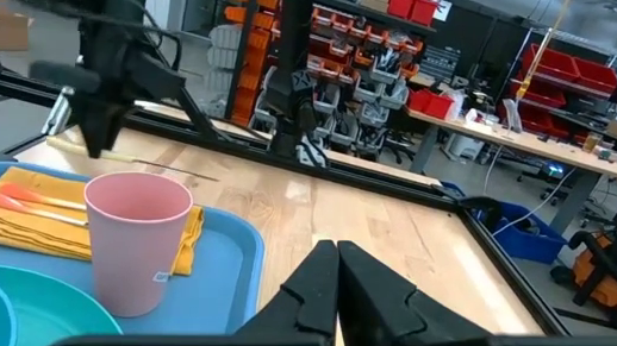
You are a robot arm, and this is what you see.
Q: Let me know the length of the pink cup.
A: About 0.125 m.
Q: Depth to the pink cup, please.
A: About 0.343 m.
Q: Camera distance of the cream-handled knife at (54, 142)?
A: About 0.571 m.
